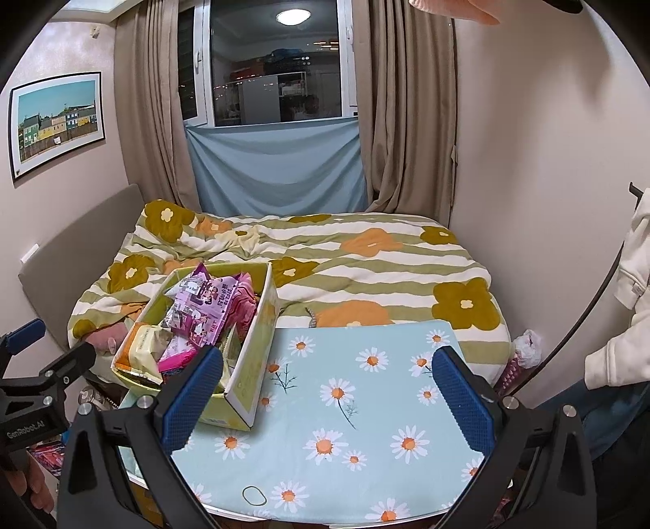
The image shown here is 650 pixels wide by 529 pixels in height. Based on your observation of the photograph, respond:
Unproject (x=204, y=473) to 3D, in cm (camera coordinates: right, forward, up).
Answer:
(-19.1, 26.8, -30.7)

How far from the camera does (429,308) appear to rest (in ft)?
2.624

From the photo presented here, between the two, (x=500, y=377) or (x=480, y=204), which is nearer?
(x=500, y=377)

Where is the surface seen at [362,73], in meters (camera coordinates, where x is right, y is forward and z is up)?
(0.198, 1.016, 1.121)

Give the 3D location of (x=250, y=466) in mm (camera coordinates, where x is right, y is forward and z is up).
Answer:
(-115, 289, -288)

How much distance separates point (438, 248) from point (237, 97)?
1.507 metres

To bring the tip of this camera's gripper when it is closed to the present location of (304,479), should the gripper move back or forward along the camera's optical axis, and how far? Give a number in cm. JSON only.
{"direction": "forward", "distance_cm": 14.6}

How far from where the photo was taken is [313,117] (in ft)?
4.441

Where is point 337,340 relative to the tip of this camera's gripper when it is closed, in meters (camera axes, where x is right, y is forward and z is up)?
(0.022, 0.367, -0.090)

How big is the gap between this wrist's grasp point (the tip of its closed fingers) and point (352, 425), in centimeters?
29.9

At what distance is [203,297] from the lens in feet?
1.087

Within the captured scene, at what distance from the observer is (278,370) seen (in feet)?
1.444

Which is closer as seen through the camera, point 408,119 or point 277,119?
point 408,119

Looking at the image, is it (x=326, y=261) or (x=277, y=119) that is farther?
(x=277, y=119)

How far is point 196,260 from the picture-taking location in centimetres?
110.5

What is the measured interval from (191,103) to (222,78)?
0.262 m

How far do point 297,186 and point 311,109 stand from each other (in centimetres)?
53.9

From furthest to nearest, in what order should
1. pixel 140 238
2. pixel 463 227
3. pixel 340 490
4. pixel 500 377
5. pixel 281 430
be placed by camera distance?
pixel 463 227, pixel 140 238, pixel 500 377, pixel 281 430, pixel 340 490

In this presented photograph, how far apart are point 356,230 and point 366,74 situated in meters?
0.893

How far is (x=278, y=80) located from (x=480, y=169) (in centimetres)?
131.0

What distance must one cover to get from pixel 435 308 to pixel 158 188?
172.6 centimetres

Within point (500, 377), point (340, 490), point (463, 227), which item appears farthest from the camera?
point (463, 227)

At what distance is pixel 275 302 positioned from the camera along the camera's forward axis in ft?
1.601

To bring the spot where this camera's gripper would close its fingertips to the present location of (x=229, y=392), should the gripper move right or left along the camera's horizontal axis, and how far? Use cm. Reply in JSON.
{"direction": "left", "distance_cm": 12.1}

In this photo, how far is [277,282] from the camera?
3.109 feet

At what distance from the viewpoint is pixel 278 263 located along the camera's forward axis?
1.047 meters

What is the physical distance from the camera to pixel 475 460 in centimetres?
26.0
